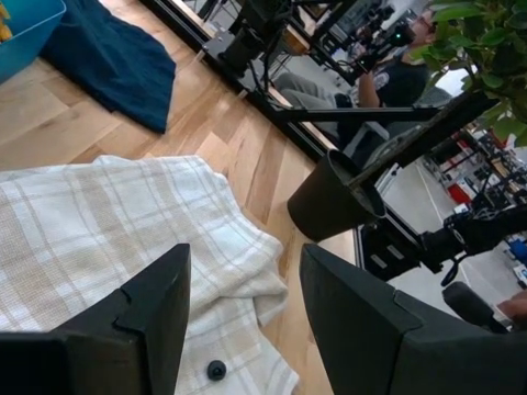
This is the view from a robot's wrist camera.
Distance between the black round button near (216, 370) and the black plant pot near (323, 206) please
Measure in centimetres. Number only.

28

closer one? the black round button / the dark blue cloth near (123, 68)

black round button

